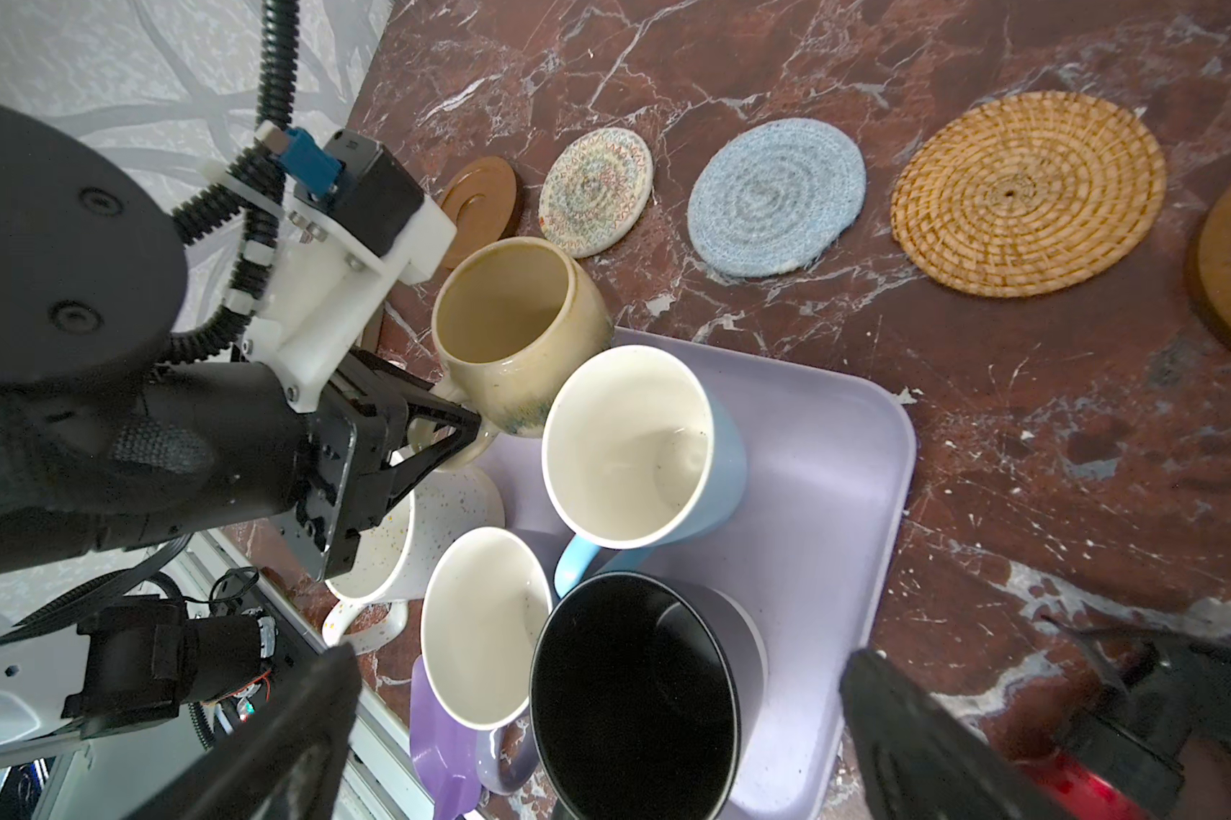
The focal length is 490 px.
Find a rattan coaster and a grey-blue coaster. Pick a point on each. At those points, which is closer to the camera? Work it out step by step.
Rattan coaster: pixel (1031, 191), depth ≈ 24.6 cm
Grey-blue coaster: pixel (776, 197), depth ≈ 31.3 cm
Compare the depths: 24.6 < 31.3
Closer: rattan coaster
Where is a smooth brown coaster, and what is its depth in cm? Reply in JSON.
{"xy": [478, 203], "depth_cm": 46.2}
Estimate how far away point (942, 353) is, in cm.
25.2
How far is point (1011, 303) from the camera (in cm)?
24.3
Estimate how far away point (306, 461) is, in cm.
18.5
